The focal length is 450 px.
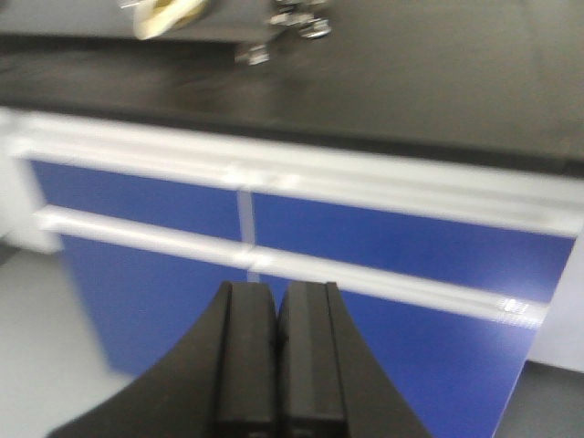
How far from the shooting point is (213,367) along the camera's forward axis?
0.080 m

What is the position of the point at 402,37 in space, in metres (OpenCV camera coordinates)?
(0.182, -0.242, 0.679)

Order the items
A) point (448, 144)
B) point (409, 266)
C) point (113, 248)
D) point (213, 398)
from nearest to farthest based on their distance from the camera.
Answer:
point (213, 398)
point (448, 144)
point (409, 266)
point (113, 248)

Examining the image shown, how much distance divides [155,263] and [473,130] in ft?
1.770

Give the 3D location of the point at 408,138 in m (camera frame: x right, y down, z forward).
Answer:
(0.131, -0.063, 0.468)

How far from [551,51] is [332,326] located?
659mm

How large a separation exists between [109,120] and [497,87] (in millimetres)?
483

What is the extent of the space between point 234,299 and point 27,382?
1.414 meters

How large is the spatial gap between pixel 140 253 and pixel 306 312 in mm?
718

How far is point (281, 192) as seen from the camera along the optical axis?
580 millimetres

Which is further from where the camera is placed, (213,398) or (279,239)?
(279,239)

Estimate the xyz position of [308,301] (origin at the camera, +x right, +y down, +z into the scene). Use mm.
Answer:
(6, 24, 106)

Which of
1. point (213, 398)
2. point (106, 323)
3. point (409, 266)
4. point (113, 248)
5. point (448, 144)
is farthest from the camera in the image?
point (106, 323)

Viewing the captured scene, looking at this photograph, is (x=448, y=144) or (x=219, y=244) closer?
(x=448, y=144)

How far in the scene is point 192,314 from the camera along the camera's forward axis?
799 millimetres

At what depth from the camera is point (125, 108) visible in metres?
0.573

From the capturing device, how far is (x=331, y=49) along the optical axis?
65.9 centimetres

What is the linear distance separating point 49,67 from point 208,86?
0.276 meters

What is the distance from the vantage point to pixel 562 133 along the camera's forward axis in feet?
1.482

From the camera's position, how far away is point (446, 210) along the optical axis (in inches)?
20.21

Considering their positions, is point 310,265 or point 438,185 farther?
point 310,265

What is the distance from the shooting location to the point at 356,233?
578 mm

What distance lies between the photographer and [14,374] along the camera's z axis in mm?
1277
